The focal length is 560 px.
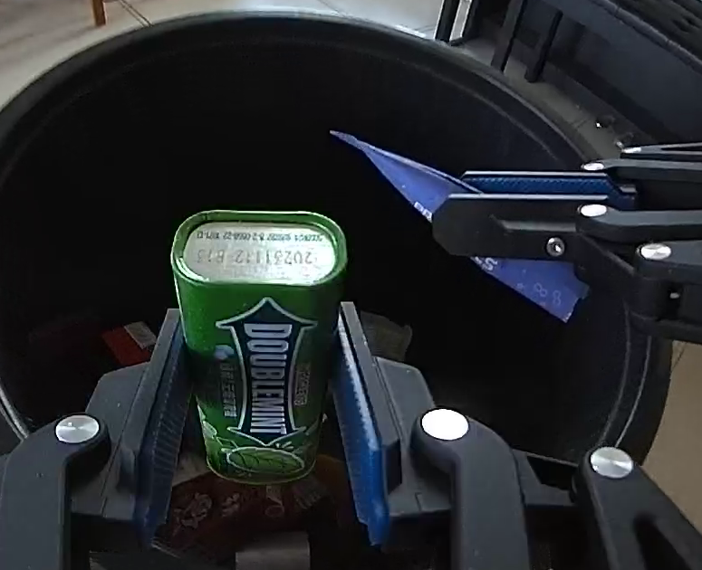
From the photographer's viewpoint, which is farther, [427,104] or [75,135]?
[427,104]

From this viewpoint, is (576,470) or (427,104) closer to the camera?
(576,470)

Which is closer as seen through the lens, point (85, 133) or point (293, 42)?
point (85, 133)

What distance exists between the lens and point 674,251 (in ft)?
0.404

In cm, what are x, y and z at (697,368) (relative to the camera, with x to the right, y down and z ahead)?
(74.9, 21.0, 102.8)

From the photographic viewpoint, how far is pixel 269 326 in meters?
0.097

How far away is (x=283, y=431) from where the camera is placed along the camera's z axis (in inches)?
4.59

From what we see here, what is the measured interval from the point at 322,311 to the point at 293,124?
21.9 centimetres

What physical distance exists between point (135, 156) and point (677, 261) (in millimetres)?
227

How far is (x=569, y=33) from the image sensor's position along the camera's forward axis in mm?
1306

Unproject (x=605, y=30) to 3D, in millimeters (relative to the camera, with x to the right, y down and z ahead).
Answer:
(589, -528, 1055)

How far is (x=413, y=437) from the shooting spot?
0.078 meters

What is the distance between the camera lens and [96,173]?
223 millimetres

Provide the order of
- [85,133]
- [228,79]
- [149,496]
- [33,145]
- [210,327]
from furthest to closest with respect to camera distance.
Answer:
[228,79], [85,133], [33,145], [210,327], [149,496]

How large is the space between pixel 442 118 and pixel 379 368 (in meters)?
0.238

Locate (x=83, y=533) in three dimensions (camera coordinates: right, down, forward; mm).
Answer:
(-32, 34, 62)

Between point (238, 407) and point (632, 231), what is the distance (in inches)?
4.22

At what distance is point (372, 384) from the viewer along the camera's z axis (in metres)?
0.090

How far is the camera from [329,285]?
0.094 metres

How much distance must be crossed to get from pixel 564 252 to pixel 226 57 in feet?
0.619

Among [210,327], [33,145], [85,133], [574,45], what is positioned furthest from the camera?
[574,45]

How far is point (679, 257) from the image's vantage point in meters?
0.121
